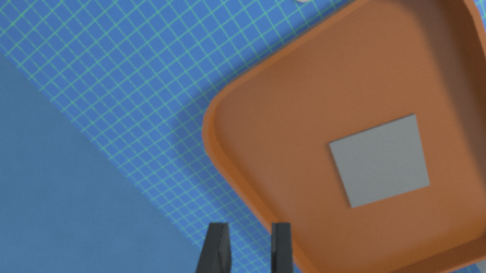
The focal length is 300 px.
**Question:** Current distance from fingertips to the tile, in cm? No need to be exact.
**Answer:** 22

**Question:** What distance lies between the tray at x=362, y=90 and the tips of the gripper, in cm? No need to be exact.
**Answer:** 20

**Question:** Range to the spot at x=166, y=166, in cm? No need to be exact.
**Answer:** 33

